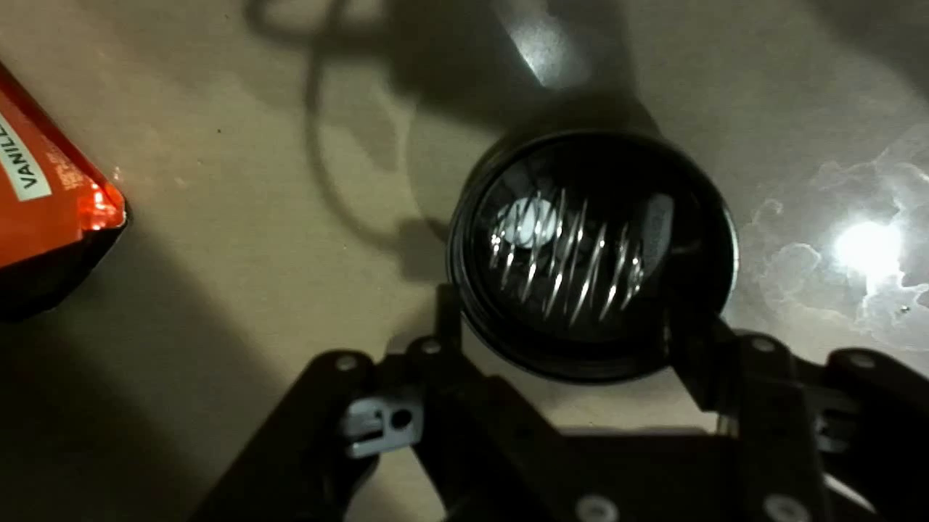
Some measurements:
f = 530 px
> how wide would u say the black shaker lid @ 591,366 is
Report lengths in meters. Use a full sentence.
The estimated width of the black shaker lid @ 591,366 is 0.094m.
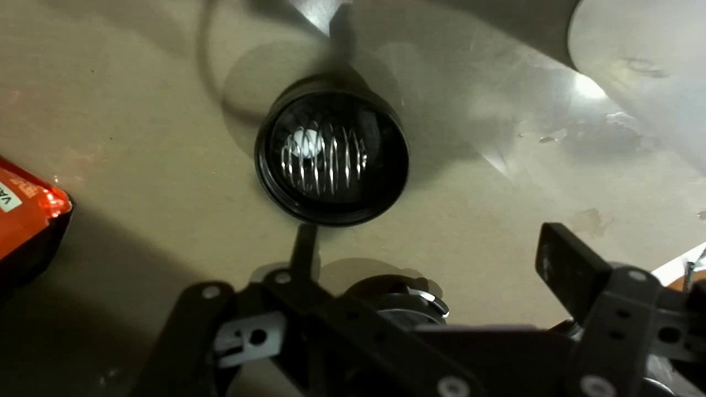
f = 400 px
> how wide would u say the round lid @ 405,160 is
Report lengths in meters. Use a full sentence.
The estimated width of the round lid @ 405,160 is 0.094m.
